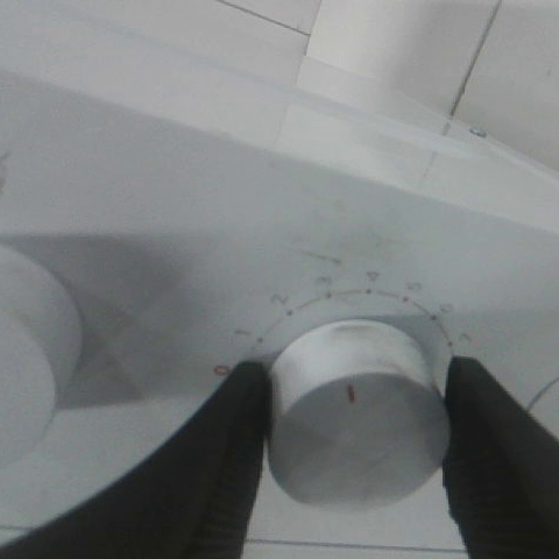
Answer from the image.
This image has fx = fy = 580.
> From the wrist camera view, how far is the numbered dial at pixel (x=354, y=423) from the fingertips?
2.0 centimetres
